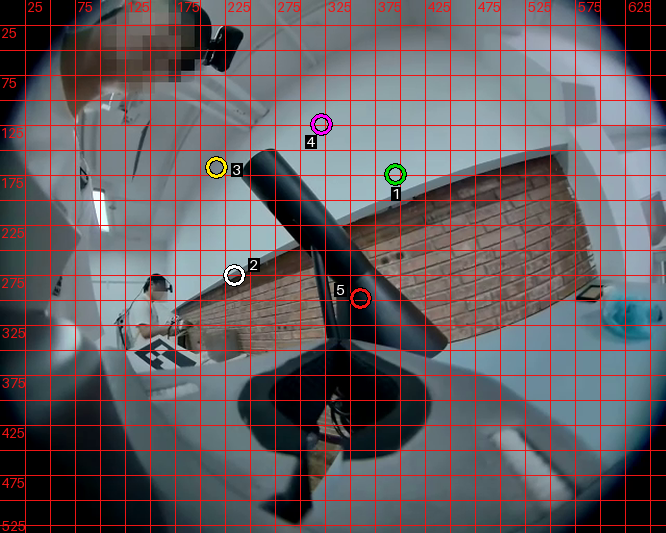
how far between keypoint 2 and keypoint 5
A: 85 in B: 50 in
B
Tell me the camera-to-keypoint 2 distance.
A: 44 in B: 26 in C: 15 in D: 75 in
A
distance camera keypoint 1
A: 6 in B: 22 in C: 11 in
B
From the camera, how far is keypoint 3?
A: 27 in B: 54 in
B
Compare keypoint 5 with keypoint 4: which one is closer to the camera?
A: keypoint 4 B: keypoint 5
B
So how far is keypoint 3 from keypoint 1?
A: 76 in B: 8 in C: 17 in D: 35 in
A
